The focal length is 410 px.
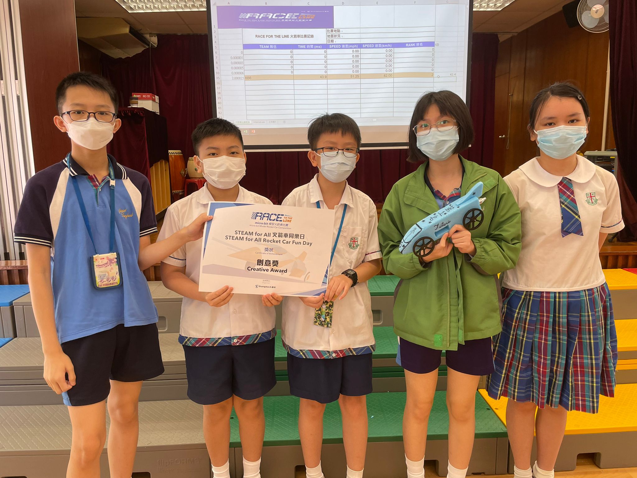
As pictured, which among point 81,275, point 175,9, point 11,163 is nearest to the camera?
point 81,275

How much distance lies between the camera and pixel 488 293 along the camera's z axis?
1.36m

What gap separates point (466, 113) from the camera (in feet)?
4.45

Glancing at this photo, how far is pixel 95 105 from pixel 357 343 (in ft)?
3.68

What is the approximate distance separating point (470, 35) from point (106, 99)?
7.86ft

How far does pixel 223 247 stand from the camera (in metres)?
1.29

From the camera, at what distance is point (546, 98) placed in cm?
141

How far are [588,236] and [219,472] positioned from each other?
61.6 inches

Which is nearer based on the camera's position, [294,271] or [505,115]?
[294,271]

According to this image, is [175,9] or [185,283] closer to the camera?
[185,283]

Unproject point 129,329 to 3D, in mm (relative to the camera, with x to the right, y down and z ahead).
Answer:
(-607, 292, 1323)

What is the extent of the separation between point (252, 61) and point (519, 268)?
209cm

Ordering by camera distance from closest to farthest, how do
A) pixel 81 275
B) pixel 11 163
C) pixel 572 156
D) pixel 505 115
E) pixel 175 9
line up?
pixel 81 275 → pixel 572 156 → pixel 11 163 → pixel 175 9 → pixel 505 115

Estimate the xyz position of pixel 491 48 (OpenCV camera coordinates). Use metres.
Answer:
(2.89, -3.18, 6.88)

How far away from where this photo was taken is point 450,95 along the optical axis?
134 centimetres

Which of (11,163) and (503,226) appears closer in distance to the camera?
(503,226)

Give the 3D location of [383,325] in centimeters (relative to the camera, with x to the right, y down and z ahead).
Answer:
(38, 51, 242)

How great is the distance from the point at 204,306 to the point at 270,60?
1.90m

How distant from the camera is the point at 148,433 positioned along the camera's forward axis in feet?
5.91

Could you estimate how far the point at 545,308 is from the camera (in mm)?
1412

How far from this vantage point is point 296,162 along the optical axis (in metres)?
6.52

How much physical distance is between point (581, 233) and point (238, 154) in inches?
46.8

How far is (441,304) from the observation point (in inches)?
53.1
